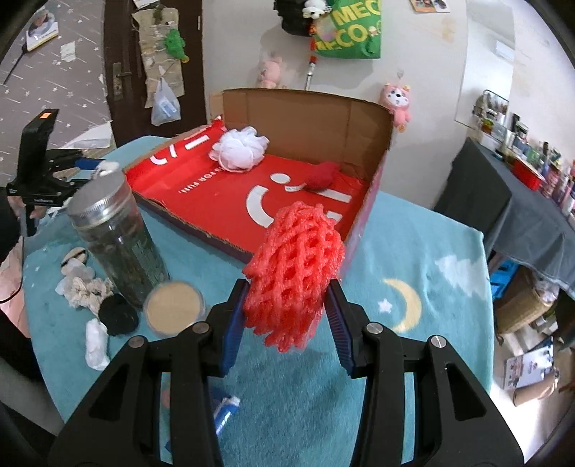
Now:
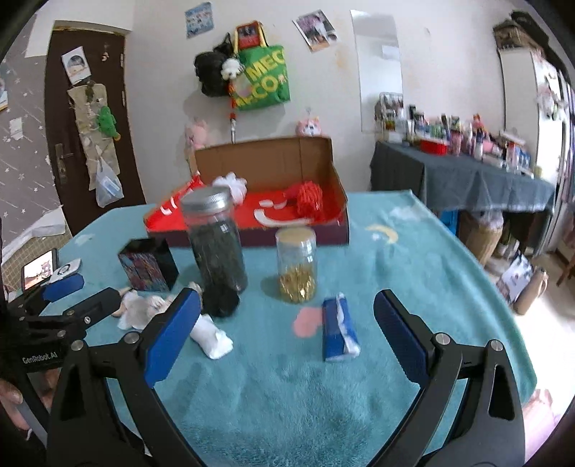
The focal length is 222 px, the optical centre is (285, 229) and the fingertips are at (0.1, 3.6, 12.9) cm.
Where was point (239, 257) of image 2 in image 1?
[151, 274]
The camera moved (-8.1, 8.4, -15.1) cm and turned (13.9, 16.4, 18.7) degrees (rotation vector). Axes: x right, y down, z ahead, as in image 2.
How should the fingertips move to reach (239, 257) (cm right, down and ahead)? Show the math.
In image 1: (151, 274)
Lens distortion: too large to triangulate
Estimated depth: about 25.2 cm
Right of the camera = (x - centre x) * depth / focal length = (239 - 285) * 25.2 / 222 = -5.2 cm
Down from the camera = (y - centre y) * depth / focal length = (257 - 229) * 25.2 / 222 = 3.2 cm
Offset = (right, down, depth) - fingertips = (-5.2, 3.2, 25.2) - (0.1, 3.6, 12.9) = (-5.3, -0.4, 12.3) cm
Between the fingers? no
